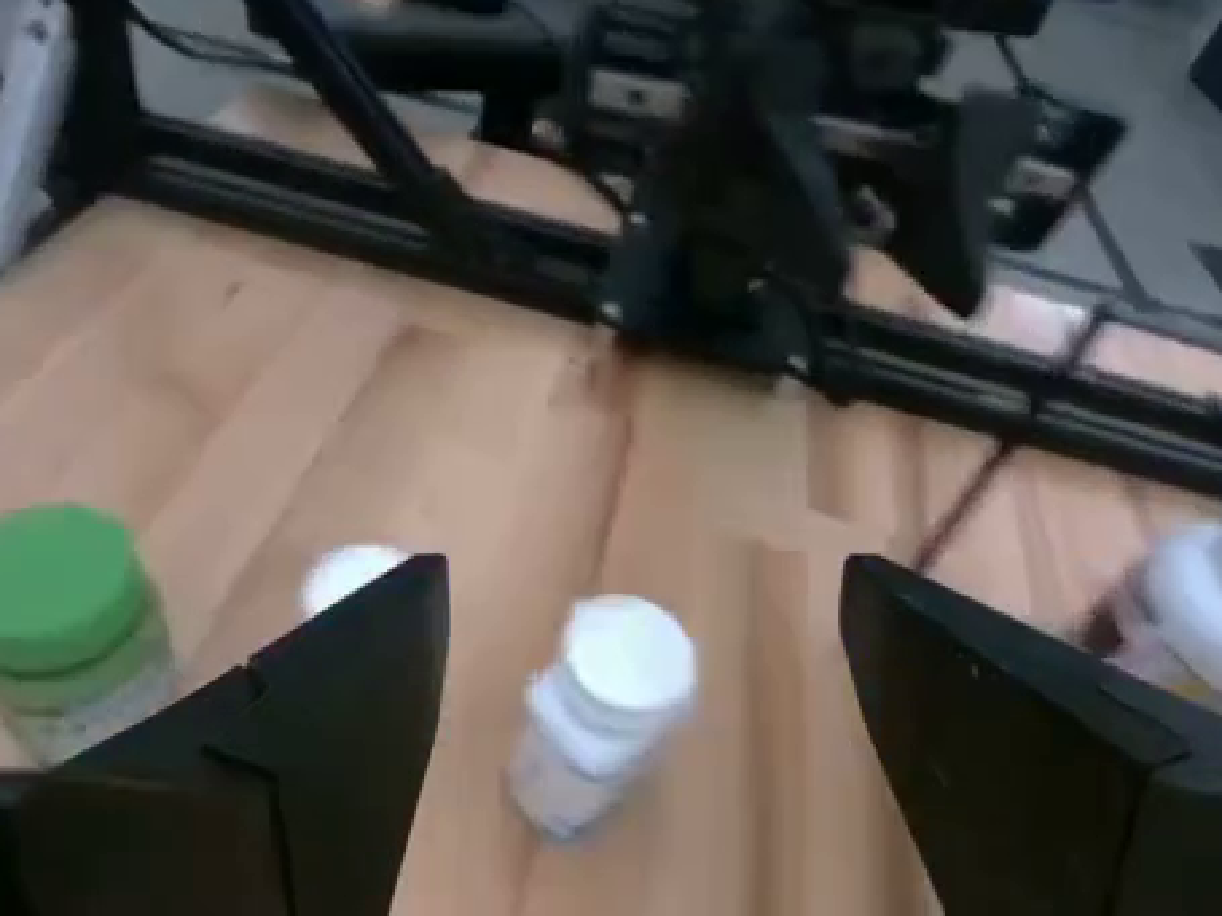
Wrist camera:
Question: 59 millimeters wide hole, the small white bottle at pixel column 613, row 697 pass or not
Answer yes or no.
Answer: yes

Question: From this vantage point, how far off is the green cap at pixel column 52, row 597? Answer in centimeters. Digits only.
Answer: 22.1

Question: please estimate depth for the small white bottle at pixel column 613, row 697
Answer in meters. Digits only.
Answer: 0.244

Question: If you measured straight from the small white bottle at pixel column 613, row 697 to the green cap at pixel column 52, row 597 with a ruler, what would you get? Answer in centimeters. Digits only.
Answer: 15.0

